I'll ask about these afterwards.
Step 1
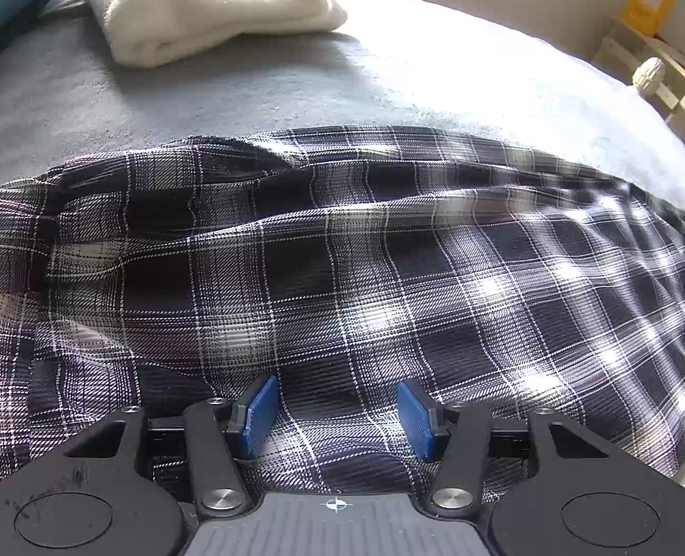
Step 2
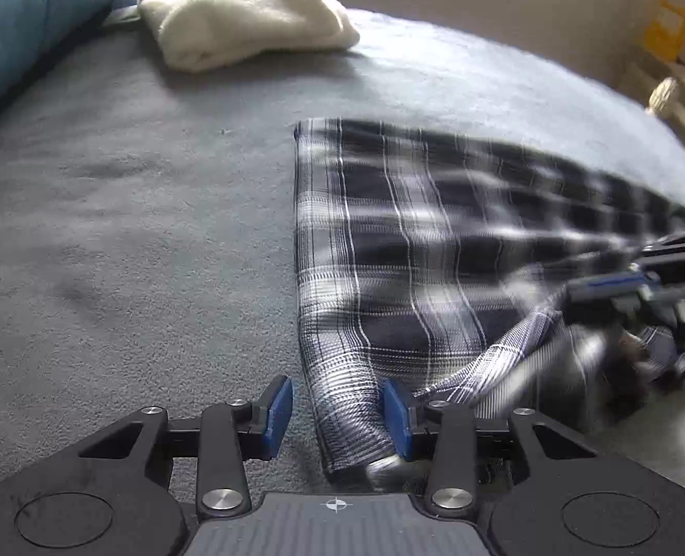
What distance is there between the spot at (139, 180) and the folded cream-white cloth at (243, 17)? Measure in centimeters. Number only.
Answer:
22.8
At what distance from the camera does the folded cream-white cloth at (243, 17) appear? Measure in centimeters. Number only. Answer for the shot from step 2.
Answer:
32.7
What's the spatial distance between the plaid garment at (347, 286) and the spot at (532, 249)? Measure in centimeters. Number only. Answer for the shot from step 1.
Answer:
11.9
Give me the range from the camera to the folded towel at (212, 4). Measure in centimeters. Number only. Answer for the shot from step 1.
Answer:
24.2
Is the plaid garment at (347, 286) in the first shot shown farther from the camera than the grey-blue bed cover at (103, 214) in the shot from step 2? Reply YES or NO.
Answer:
NO
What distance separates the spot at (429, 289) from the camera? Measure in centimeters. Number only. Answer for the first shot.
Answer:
17.3
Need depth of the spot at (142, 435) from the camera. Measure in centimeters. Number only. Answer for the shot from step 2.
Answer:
7.4
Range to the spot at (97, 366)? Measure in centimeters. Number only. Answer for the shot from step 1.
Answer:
11.1
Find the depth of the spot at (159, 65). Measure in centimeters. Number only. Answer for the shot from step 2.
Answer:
33.9
